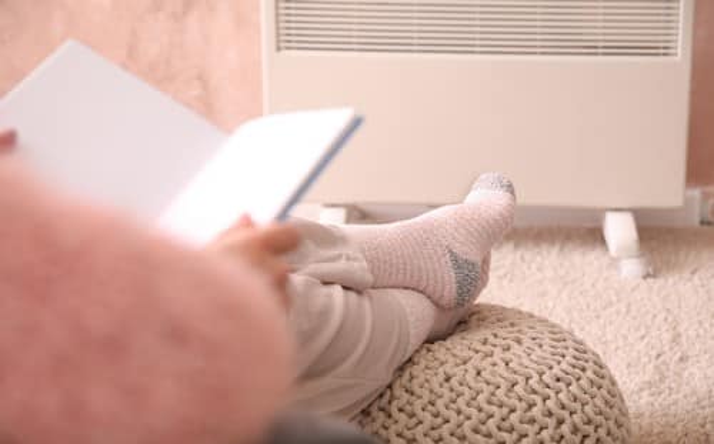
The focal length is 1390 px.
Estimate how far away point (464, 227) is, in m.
1.468
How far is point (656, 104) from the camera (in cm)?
215.1
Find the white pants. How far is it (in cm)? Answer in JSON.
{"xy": [343, 324], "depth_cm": 122.1}
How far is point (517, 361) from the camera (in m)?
1.313
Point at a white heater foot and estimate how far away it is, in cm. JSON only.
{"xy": [624, 244], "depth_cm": 208.6}
